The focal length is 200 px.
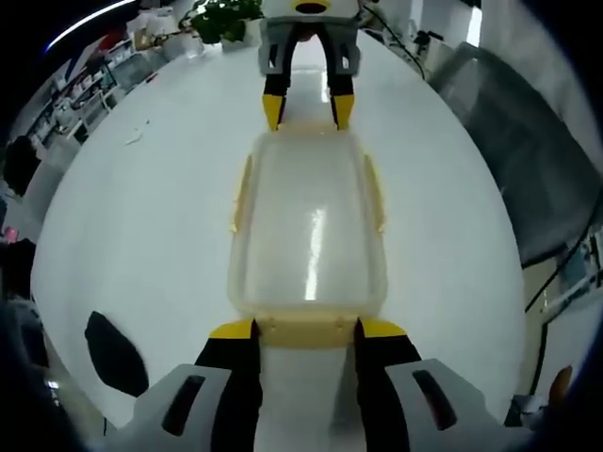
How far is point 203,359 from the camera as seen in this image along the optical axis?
62mm

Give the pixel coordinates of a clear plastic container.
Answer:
[306, 226]

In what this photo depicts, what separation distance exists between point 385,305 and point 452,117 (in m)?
0.34

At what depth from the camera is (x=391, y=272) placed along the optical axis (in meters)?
0.14

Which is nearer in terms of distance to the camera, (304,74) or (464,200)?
(464,200)

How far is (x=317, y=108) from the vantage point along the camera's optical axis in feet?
0.76

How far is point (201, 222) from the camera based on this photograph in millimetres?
159

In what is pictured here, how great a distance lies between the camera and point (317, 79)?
0.923 ft

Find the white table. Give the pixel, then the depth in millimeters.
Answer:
(151, 217), 164 millimeters

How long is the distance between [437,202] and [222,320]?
21.2 cm

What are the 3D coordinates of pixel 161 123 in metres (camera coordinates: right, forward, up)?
(-0.259, 0.252, 0.183)

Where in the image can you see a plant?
[221, 19]

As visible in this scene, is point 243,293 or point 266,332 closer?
point 266,332

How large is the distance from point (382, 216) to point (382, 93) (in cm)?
24.2

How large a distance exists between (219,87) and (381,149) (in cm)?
33.0

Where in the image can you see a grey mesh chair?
(528, 161)

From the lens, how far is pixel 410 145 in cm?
19.9

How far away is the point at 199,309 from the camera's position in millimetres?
126

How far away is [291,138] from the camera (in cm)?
20.1

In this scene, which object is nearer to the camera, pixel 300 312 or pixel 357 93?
pixel 300 312

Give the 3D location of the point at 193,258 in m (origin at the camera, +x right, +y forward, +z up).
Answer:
(-0.093, 0.145, -0.026)
